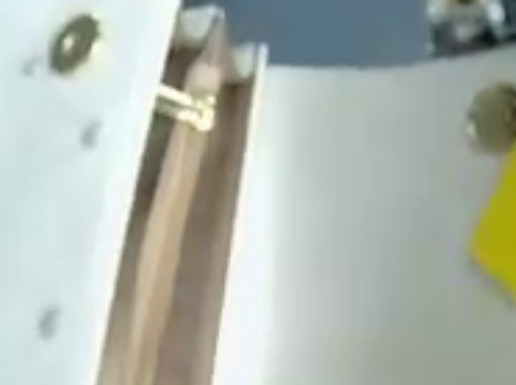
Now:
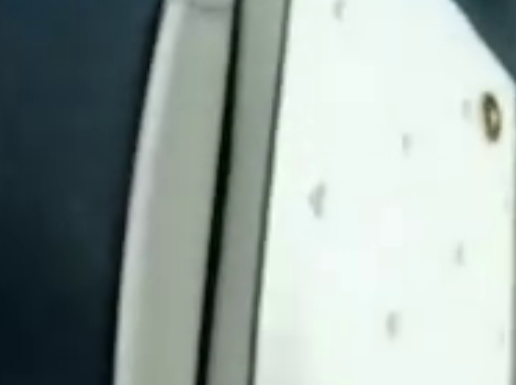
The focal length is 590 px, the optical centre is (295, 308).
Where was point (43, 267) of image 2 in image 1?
out of view
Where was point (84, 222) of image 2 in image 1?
out of view
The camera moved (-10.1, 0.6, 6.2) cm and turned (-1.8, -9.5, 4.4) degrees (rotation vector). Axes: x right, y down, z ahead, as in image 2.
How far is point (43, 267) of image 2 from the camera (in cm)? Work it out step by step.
In image 1: out of view, so can't triangulate
Depth ≈ 13.3 cm
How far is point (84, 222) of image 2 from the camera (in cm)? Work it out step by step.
In image 1: out of view, so can't triangulate
Depth ≈ 14.1 cm
